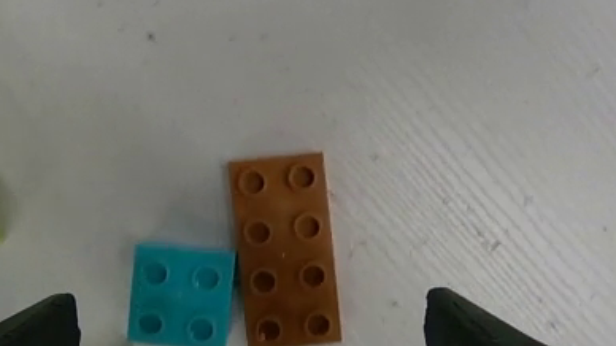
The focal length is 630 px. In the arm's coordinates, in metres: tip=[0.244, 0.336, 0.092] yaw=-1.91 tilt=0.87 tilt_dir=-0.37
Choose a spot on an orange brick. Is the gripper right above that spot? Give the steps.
Orange brick: pixel (278, 194)
Going straight down, the gripper lands at: (251, 282)
Error right in the image: about 0.009 m
Error up in the image: about 0.028 m
Image right, in the arm's axes = (cos(yaw), sin(yaw)) = (cos(-1.91), sin(-1.91)) = (-0.333, -0.943)
Image up, in the arm's axes = (-sin(yaw), cos(yaw)) = (0.943, -0.333)
Move = error right * image right + error up * image up = 0.009 * (-0.333, -0.943) + 0.028 * (0.943, -0.333) = (0.023, -0.018) m
New position = tip + move = (0.244, 0.336) + (0.023, -0.018) = (0.267, 0.318) m
Distance to move = sqrt(0.023^2 + (-0.018)^2) = 0.029 m
Lined up (within 0.02 m)? 0.029 >= 0.02, so no
